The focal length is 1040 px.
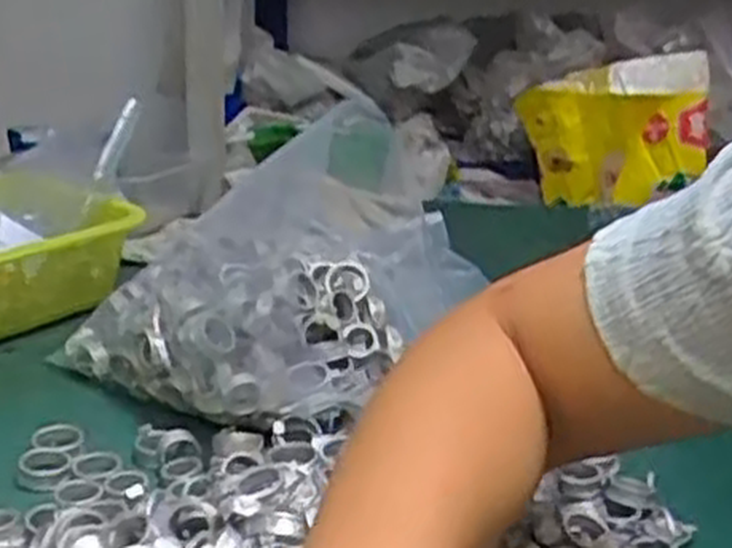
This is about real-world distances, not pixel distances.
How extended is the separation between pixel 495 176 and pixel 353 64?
0.440m

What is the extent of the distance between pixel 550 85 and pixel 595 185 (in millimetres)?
198

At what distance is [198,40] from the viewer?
0.934 m

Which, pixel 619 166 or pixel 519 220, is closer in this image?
pixel 519 220

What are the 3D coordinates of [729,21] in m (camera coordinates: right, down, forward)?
(0.686, -0.477, 1.953)

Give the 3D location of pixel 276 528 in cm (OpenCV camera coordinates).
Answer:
(-3.5, 10.0, 41.0)

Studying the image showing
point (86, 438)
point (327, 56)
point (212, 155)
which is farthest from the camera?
point (327, 56)

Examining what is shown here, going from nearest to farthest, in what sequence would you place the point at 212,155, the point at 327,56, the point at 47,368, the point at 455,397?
the point at 455,397 < the point at 47,368 < the point at 212,155 < the point at 327,56

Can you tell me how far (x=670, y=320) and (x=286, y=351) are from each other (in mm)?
298

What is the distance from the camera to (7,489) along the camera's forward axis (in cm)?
55.7

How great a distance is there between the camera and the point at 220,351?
0.580m

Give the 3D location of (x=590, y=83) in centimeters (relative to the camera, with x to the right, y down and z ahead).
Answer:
(38.4, -32.5, 176.9)

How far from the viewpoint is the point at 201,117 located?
0.964 meters

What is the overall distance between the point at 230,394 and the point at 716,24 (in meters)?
1.629

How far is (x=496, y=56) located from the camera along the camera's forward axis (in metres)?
2.087

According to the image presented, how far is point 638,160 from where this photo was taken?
1788 millimetres

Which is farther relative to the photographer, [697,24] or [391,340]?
[697,24]

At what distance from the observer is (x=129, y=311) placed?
639mm

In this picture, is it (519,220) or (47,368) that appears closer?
(47,368)

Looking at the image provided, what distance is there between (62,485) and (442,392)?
255 millimetres

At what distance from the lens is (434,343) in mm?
394

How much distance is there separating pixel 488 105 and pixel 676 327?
173.6cm

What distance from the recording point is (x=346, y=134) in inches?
80.47
